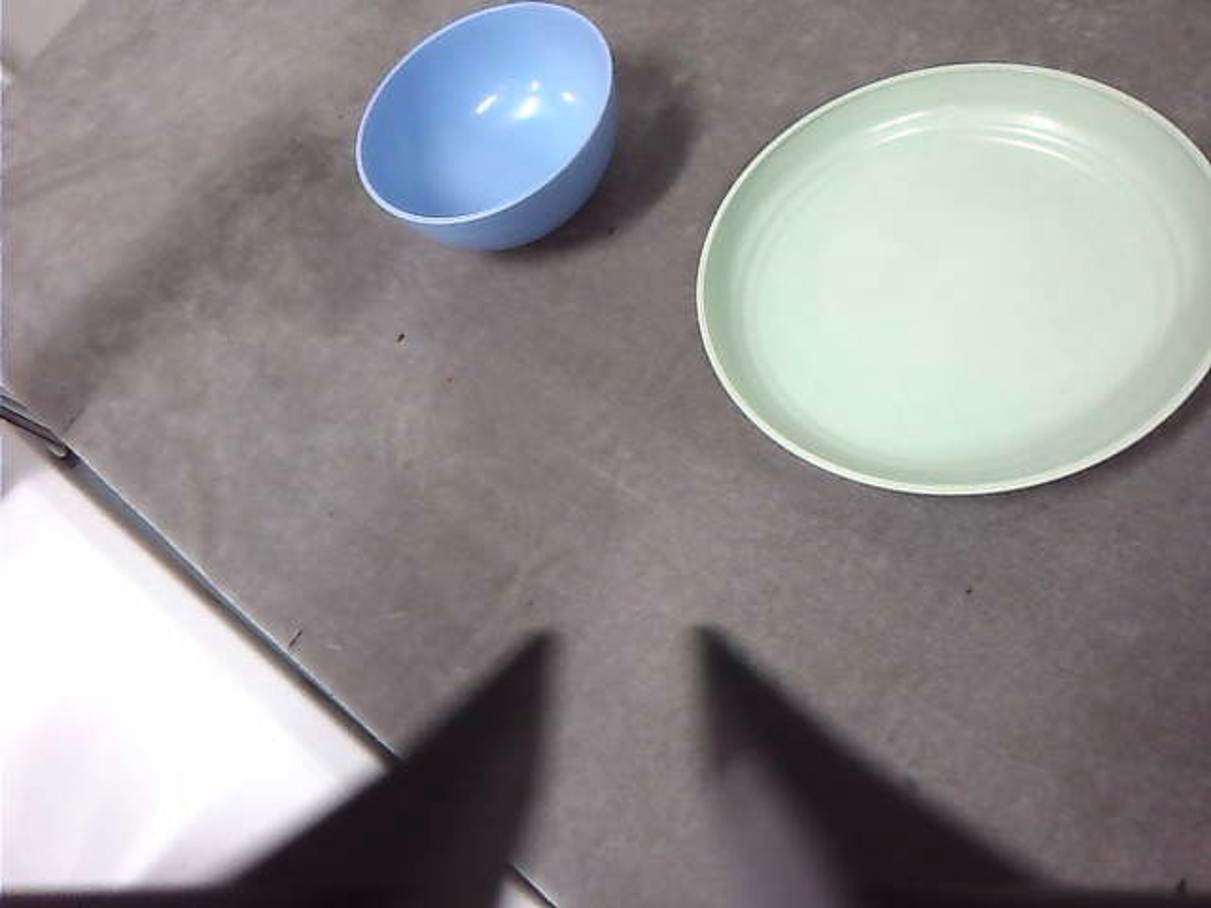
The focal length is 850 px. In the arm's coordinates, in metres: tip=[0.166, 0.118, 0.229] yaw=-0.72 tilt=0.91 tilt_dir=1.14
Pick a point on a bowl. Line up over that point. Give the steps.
Bowl: at (489, 123)
Where the gripper would land: (822, 803)
Gap right in the picture ≈ -0.140 m
Gap up in the picture ≈ 0.344 m
Picture right, in the arm's axes = (cos(yaw), sin(yaw)) = (cos(-0.72), sin(-0.72)) = (0.752, -0.659)
Picture up, in the arm's axes = (-sin(yaw), cos(yaw)) = (0.659, 0.752)
Move = gap right × picture right + gap up × picture up = -0.140 × (0.752, -0.659) + 0.344 × (0.659, 0.752) = (0.121, 0.351) m
Goal = tip + move = (0.166, 0.118) + (0.121, 0.351) = (0.287, 0.469) m
Length of the move = √(0.121² + 0.351²) = 0.371 m
Lined up already (within 0.02 m)? 0.371 ≥ 0.02, so no
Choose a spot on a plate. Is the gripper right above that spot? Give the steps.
Plate: at (960, 275)
Where the gripper would land: (822, 803)
Gap right in the picture ≈ 0.078 m
Gap up in the picture ≈ 0.204 m
Picture right, in the arm's axes = (cos(yaw), sin(yaw)) = (cos(-0.72), sin(-0.72)) = (0.752, -0.659)
Picture up, in the arm's axes = (-sin(yaw), cos(yaw)) = (0.659, 0.752)
Move = gap right × picture right + gap up × picture up = 0.078 × (0.752, -0.659) + 0.204 × (0.659, 0.752) = (0.193, 0.102) m
Goal = tip + move = (0.166, 0.118) + (0.193, 0.102) = (0.359, 0.220) m
Length of the move = √(0.193² + 0.102²) = 0.218 m
Lined up (within 0.02 m)? 0.218 ≥ 0.02, so no
